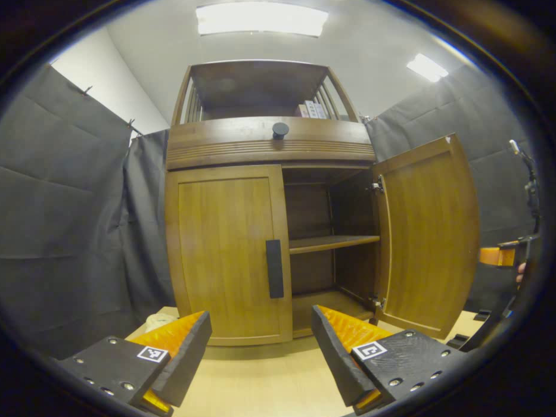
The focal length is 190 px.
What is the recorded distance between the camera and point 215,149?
50.0 centimetres

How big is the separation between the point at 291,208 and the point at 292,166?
36.3cm

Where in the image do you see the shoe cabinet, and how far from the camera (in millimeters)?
(269, 151), 524 millimeters

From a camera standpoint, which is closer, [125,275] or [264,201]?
[264,201]

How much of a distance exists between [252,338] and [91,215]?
1305 millimetres

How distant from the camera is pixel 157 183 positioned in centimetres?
139.1

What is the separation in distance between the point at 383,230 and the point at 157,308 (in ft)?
5.097

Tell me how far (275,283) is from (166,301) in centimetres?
123.2

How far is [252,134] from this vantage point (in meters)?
0.525

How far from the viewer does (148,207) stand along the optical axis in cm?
129.3

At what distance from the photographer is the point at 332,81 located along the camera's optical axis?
0.661 meters

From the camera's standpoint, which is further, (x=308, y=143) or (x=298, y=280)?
(x=298, y=280)

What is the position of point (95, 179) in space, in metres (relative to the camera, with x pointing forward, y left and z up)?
(0.896, 1.310, 0.267)

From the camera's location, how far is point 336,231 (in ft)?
2.724

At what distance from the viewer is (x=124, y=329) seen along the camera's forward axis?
28.97 inches

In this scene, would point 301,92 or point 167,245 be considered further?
point 301,92

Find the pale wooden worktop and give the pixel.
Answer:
(260, 383)

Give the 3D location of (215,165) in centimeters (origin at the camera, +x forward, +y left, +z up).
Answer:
(50.2, 17.3, 14.0)

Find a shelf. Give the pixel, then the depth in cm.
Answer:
[331,242], 52.6 cm

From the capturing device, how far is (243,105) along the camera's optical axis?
1.027m
